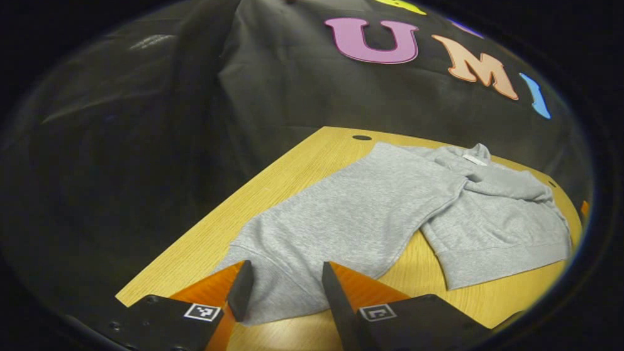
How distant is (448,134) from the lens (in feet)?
2.023

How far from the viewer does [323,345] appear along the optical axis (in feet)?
0.292

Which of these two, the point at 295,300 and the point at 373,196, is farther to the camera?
the point at 373,196

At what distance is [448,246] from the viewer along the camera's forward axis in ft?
0.546

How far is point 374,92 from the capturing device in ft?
2.045

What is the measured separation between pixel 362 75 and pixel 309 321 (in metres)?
0.735

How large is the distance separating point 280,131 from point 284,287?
0.697m

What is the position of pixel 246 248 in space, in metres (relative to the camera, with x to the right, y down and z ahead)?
(-0.058, 0.074, 0.161)

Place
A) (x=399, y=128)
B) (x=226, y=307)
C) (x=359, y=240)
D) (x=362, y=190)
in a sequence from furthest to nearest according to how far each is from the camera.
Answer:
(x=399, y=128)
(x=362, y=190)
(x=359, y=240)
(x=226, y=307)

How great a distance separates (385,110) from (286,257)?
0.664 m

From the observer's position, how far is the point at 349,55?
22.47 inches

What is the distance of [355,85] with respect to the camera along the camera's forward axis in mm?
628

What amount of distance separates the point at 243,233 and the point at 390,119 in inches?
26.07

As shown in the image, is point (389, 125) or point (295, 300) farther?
point (389, 125)

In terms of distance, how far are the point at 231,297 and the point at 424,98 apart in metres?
0.787

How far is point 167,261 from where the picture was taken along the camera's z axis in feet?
0.482

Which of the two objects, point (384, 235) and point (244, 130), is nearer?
point (384, 235)

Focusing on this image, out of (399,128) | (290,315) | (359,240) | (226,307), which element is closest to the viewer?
(226,307)

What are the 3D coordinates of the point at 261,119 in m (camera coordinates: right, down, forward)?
(-0.186, -0.247, 0.729)

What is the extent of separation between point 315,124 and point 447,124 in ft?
1.665

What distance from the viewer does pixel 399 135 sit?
0.631 metres

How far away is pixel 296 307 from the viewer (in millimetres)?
119

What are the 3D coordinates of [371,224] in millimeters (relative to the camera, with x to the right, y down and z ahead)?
(66, 59, 207)
